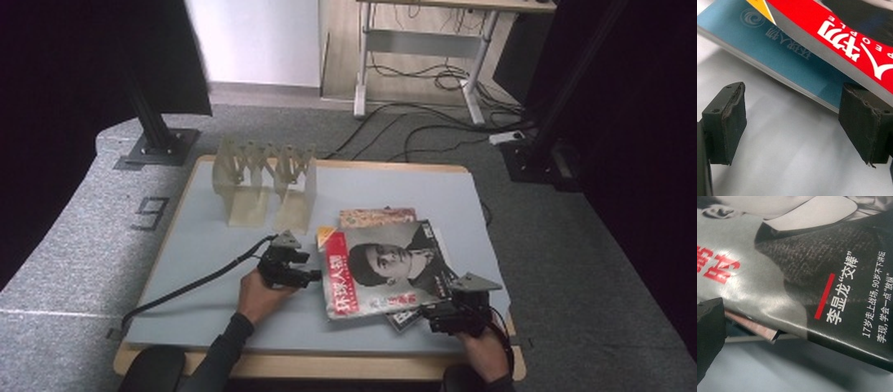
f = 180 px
Input: So how far away from us is point x=810, y=163 in this picture in inches?
Output: 4.4
Input: How far is the blue magazine seen at x=779, y=48 from point x=801, y=169 in inches?
Output: 3.2
Input: Please estimate how far point x=810, y=163 lies from point x=814, y=95. [inches]
Output: 1.7
Input: i need the depth for the blue magazine seen at x=779, y=48
[inches]
Output: 4.8
